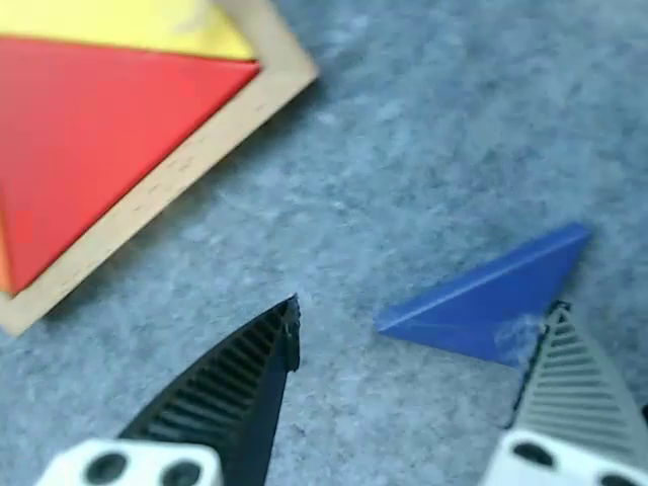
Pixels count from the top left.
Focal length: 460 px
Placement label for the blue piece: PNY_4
Q: What's the depth to the dark blue triangle near x=484, y=299? Measure in cm. A rough figure will do. Leave out the unit.
A: 13
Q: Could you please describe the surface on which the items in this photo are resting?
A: The items are resting on a mottled, blue-grey surface.
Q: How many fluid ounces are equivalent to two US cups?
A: 16 US fluid ounces
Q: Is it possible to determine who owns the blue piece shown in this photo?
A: The owner of the blue piece cannot be determined from the photo.
Q: Check if point x=156, y=409 is closer to camera than point x=333, y=246.
A: Yes.
Q: Which would the camera see as farther away: the tray near x=171, y=177 or point x=189, y=302?
A: point x=189, y=302
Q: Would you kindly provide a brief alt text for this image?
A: A gripper's two ridged fingers are positioned near a loose blue triangular piece, with a wooden-framed set of colourful shapes at the upper left.
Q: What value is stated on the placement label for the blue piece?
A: PNY_4
Q: What is the depth value of point x=387, y=214? Measure in cm. A rough figure will do. Leave out the unit.
A: 13
